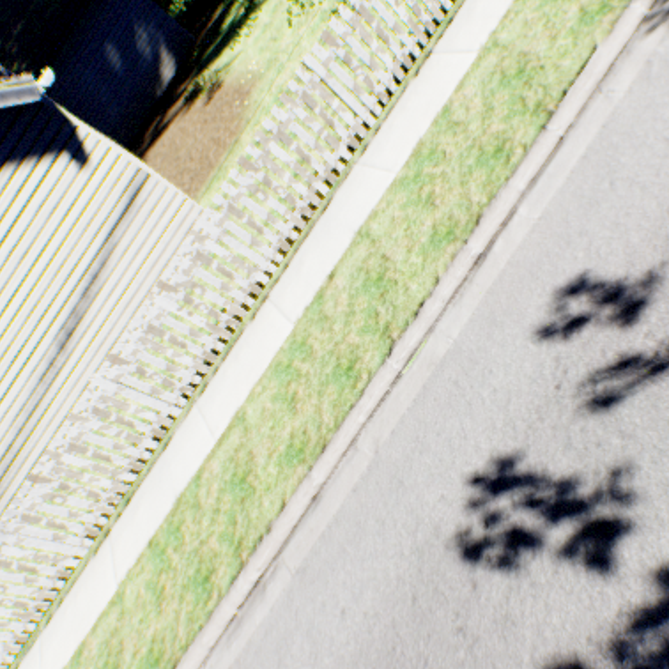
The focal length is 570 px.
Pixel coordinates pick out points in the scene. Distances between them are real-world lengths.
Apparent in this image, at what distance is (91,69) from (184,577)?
21.3 meters

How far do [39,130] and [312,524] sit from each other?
24.7 feet

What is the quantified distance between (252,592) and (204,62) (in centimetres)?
1891

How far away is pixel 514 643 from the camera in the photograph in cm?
334

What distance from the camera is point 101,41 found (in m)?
22.3

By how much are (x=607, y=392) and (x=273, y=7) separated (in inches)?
639

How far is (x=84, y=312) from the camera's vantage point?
10513mm

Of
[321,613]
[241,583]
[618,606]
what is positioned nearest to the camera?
[618,606]

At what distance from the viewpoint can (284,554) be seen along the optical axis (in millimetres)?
5472

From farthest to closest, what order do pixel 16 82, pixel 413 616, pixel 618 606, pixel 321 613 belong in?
pixel 16 82, pixel 321 613, pixel 413 616, pixel 618 606

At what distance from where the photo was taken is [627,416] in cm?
346

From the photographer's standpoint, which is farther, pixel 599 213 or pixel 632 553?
pixel 599 213

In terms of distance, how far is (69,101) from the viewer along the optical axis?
22.6m

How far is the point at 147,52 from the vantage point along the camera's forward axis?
904 inches

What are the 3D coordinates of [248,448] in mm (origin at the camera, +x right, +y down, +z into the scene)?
(-935, 1328, 6623)

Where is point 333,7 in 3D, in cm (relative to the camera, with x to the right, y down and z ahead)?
(9, -679, 1243)

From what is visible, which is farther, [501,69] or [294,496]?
[501,69]

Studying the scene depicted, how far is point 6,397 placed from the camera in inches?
413

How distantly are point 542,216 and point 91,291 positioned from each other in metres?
8.10

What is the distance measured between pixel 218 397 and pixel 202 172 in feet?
25.8

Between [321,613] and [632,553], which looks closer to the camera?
[632,553]

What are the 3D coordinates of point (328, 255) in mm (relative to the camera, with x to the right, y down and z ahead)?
(-27, -977, 7355)

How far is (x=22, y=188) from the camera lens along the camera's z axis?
9.57 meters
